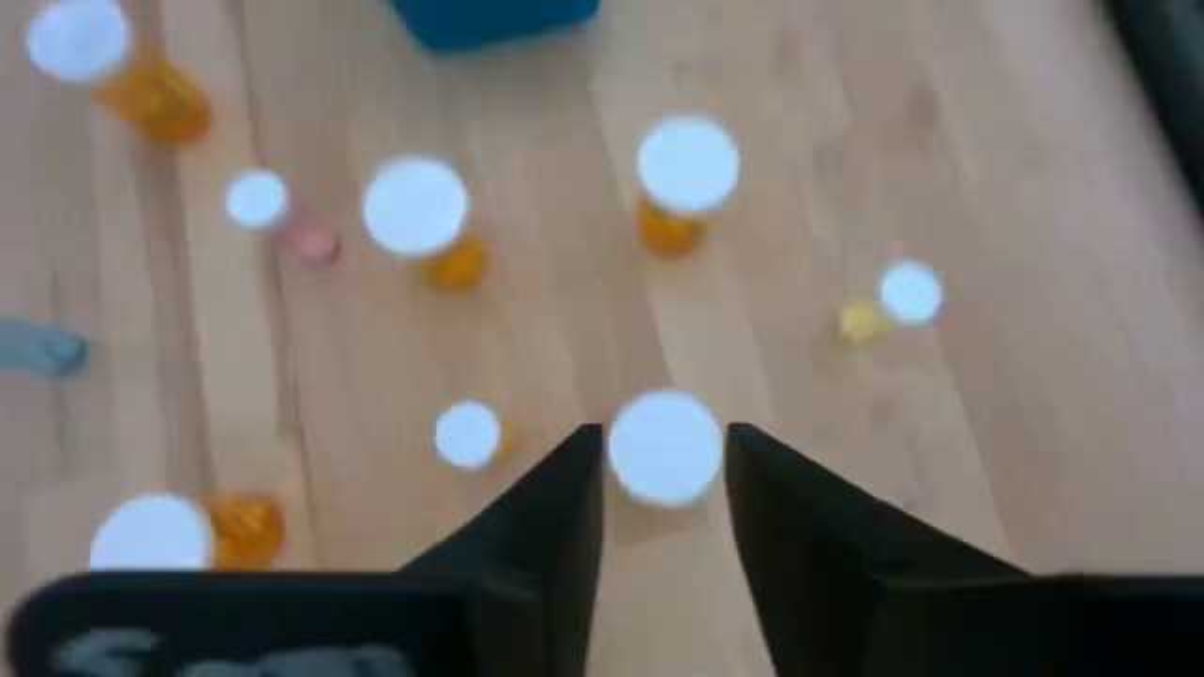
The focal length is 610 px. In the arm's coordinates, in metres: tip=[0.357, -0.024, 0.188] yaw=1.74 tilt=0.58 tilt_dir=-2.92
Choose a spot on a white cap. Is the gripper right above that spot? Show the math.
White cap: pixel (666, 435)
Going straight down, the gripper lands at: (643, 462)
Offset right in the image: about 0.009 m
Offset up in the image: about 0.010 m
Image right, in the arm's axes = (cos(yaw), sin(yaw)) = (cos(1.74), sin(1.74)) = (-0.168, 0.986)
Image up, in the arm's axes = (-sin(yaw), cos(yaw)) = (-0.986, -0.168)
Move = offset right * image right + offset up * image up = 0.009 * (-0.168, 0.986) + 0.010 * (-0.986, -0.168) = (-0.011, 0.007) m
Goal = tip + move = (0.357, -0.024) + (-0.011, 0.007) = (0.346, -0.017) m
Length of the move = sqrt((-0.011)^2 + 0.007^2) = 0.013 m
Lined up (within 0.02 m)? 0.013 < 0.02, so yes
